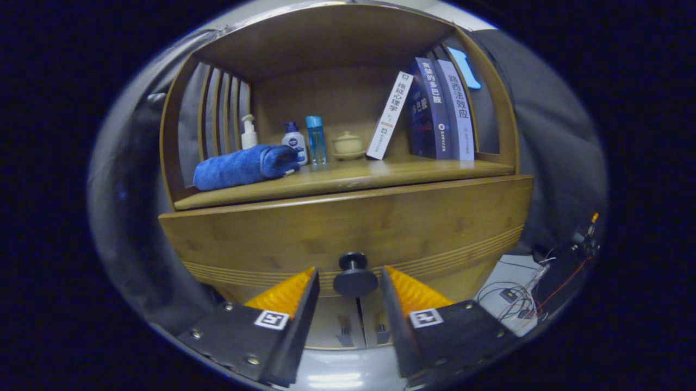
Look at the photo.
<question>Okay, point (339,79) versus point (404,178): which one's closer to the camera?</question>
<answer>point (404,178)</answer>
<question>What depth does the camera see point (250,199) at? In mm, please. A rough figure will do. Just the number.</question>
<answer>172</answer>
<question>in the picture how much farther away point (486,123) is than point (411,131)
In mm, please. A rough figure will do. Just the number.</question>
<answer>110</answer>
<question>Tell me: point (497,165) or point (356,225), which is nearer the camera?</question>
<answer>point (356,225)</answer>
